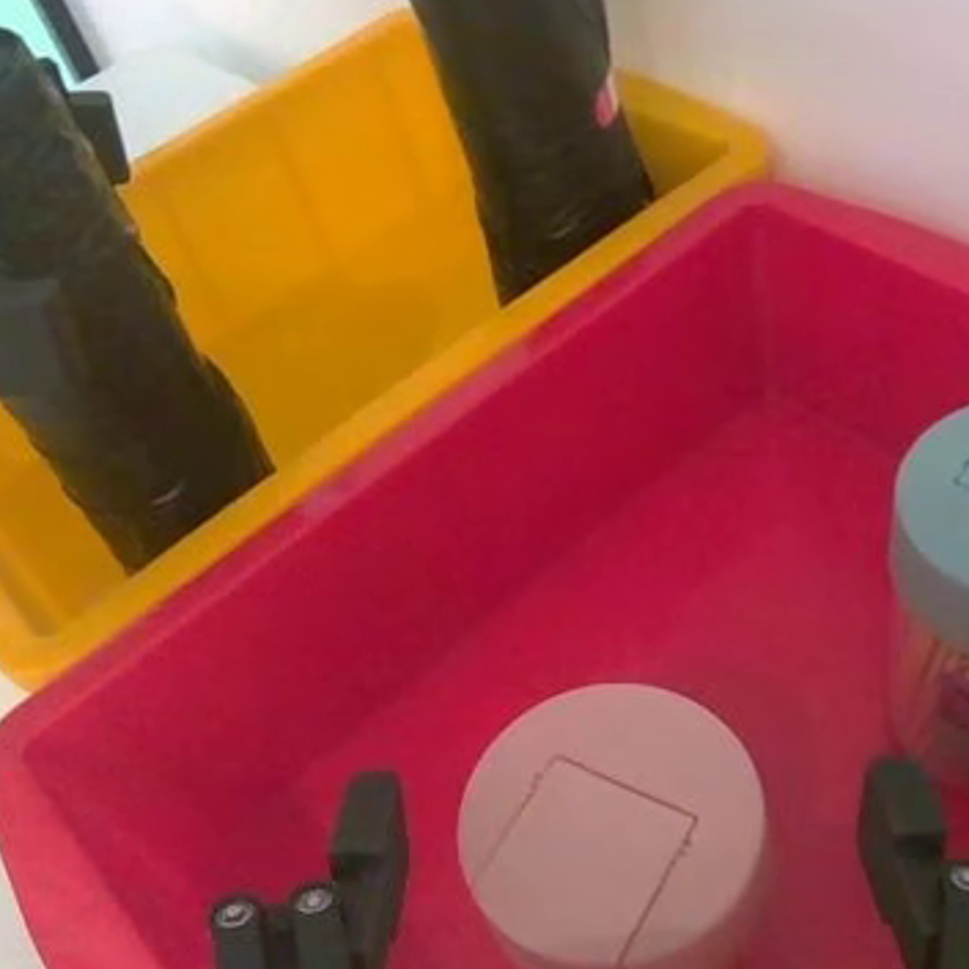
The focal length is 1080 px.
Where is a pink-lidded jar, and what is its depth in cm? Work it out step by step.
Pixel: (613, 857)
Opposite edges: (459, 849), (764, 849)
Size in the image = 764 - 459 = 305 px
True size ≈ 4.7 cm
Depth = focal length * true size / size in the image = 1080 * 4.7 / 305 = 16.6 cm
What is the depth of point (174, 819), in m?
0.249
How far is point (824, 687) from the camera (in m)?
0.269
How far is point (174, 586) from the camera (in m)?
0.235
